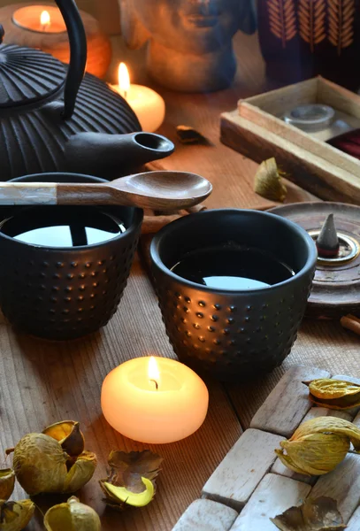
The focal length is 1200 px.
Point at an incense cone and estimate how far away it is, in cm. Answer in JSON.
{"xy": [328, 239], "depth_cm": 64.3}
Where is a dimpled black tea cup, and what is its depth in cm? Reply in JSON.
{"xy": [226, 311], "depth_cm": 53.4}
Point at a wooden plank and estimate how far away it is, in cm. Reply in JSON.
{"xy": [242, 468], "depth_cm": 51.8}
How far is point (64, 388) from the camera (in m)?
0.576
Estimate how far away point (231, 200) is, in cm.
73.7
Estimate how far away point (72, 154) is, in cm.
65.4
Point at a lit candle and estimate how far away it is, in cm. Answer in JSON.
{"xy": [154, 400], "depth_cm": 53.1}
